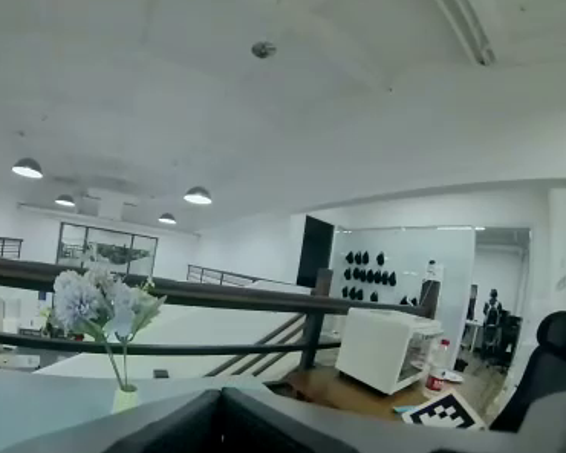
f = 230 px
Can you tell me whether the spot at (138, 115) or the spot at (175, 274) is closer to the camera? Answer: the spot at (138, 115)
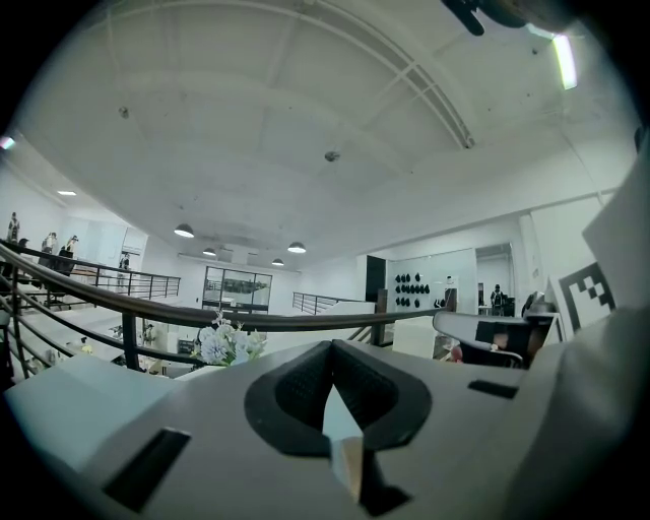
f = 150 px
Can you tell me whether the spot at (441, 191) or the spot at (225, 272) is closer to the camera? Answer: the spot at (441, 191)
